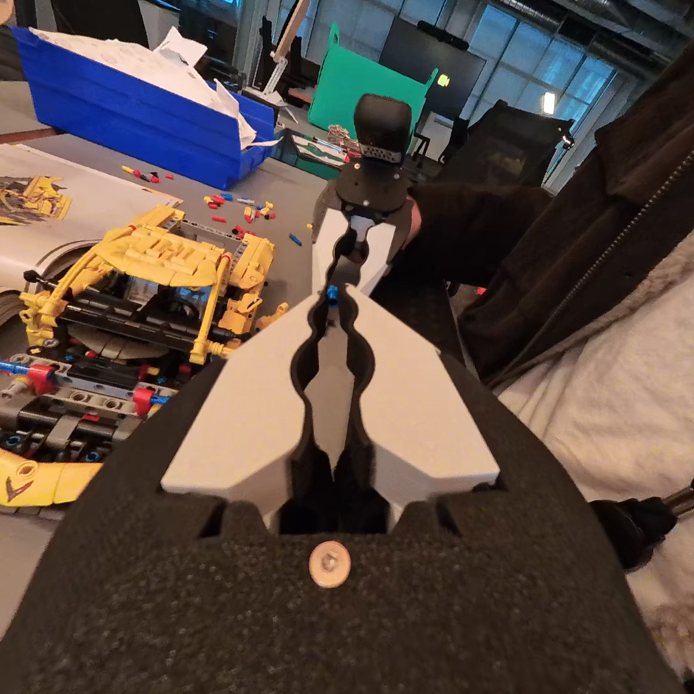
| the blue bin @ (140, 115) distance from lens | 16.9 in. |
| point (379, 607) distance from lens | 1.9 in. |
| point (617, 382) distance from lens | 8.4 in. |
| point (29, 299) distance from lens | 7.3 in. |
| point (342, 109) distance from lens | 48.3 in. |
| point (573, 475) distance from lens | 9.0 in. |
